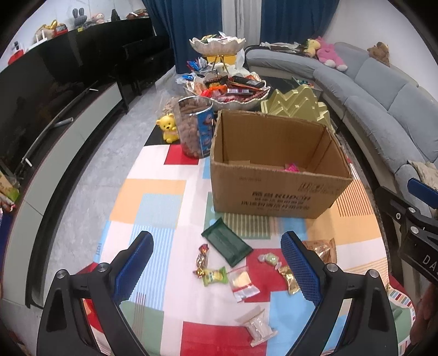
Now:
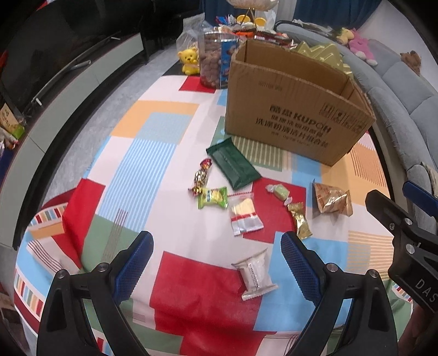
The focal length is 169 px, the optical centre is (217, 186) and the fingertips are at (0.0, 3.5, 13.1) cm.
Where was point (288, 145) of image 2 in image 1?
[273, 213]
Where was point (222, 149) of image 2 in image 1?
[215, 230]
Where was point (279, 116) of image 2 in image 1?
[261, 197]
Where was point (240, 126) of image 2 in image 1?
[228, 207]
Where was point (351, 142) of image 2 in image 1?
[331, 201]
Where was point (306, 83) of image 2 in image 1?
[283, 171]
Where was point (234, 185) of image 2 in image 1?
[230, 262]
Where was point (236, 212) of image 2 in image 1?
[235, 285]
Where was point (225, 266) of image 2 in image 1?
[234, 325]
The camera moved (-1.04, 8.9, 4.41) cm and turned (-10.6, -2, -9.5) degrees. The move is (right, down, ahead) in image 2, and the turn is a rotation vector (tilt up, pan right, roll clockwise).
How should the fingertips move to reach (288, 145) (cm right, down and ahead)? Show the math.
In image 1: (273, 213)
Lens distortion: too large to triangulate
Depth by eye ≈ 28.2 cm
Right of the camera ≈ 13.1 cm
Down from the camera ≈ -7.4 cm
Offset = (right, down, depth) - fingertips = (13.1, -7.4, 28.2) - (0.0, 3.5, 13.1) = (13.1, -10.9, 15.1) cm
Between the fingers? no
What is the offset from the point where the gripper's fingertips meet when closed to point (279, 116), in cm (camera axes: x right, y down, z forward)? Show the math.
In image 1: (261, 197)
Lens distortion: too large to triangulate
Depth by eye ≈ 23.0 cm
Right of the camera ≈ 9.5 cm
Down from the camera ≈ -10.7 cm
Offset = (right, down, depth) - fingertips = (9.5, -10.7, 23.0) - (0.0, 3.5, 13.1) = (9.5, -14.2, 9.9) cm
Between the fingers? no
